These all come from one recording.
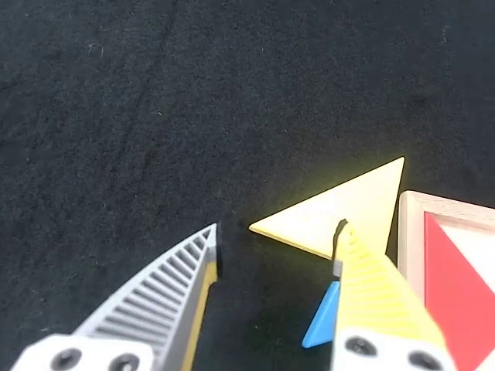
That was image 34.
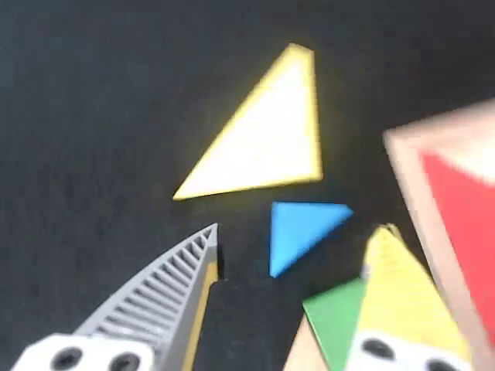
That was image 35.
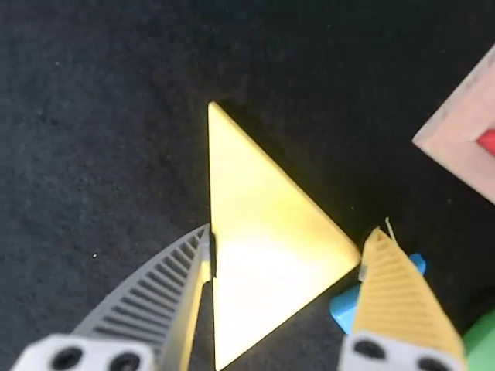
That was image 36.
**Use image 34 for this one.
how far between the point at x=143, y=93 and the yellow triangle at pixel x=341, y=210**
11.8 cm

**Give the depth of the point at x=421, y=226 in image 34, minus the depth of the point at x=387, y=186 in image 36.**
8.0 cm

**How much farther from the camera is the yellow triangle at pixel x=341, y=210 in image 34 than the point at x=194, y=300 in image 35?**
7.1 cm

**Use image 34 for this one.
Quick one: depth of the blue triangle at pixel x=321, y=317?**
16.1 cm

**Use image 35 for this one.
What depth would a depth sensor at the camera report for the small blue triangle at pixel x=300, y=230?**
16.5 cm

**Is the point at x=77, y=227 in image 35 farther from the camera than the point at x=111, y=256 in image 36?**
Yes

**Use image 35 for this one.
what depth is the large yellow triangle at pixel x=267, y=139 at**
16.9 cm

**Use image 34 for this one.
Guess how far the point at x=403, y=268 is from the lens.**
17.1 cm

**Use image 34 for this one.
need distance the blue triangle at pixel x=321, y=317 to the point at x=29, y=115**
17.1 cm

